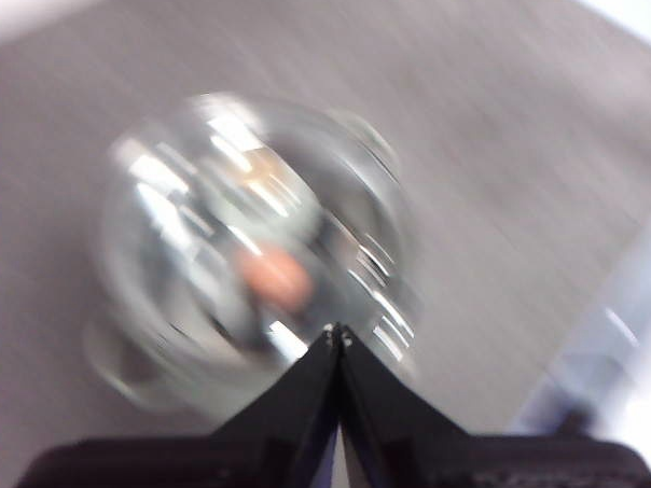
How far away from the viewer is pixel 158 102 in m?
0.616

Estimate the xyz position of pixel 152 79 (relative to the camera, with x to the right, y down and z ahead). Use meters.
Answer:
(-0.220, -0.210, 0.632)

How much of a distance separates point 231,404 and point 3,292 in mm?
265

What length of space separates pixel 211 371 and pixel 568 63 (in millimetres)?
709

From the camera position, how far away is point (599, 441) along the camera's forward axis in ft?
0.181

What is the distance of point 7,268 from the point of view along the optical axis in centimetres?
48.4

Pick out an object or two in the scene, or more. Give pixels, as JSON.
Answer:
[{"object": "egg", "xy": [273, 279]}, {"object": "lid", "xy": [190, 211]}]

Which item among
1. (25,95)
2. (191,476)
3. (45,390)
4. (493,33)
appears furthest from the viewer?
(493,33)

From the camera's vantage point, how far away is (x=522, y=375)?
484 mm

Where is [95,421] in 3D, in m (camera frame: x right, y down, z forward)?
(-0.193, 0.150, 0.419)

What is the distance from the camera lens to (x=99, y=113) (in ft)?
1.960

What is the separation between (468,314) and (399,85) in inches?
13.45

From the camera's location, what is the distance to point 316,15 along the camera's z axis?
73.2 cm

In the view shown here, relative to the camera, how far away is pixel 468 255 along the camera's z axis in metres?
0.550

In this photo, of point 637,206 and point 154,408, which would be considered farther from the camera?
point 637,206

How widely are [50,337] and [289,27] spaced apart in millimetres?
514

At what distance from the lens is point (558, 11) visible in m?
0.809

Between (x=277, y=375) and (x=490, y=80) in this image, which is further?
(x=490, y=80)
